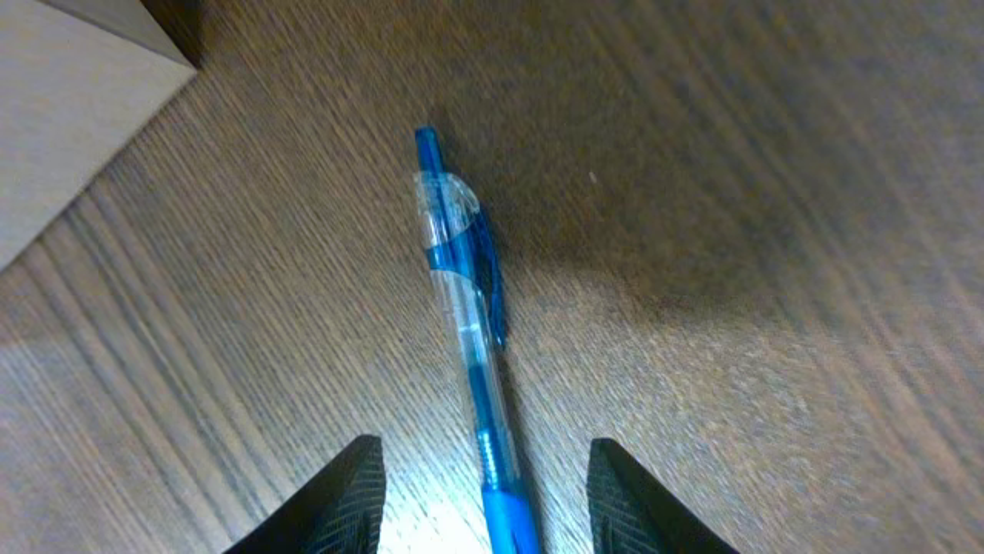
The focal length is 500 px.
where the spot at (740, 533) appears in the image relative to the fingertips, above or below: Below.
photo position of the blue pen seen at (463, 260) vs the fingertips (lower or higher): Higher.
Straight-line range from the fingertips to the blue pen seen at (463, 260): 45 millimetres.
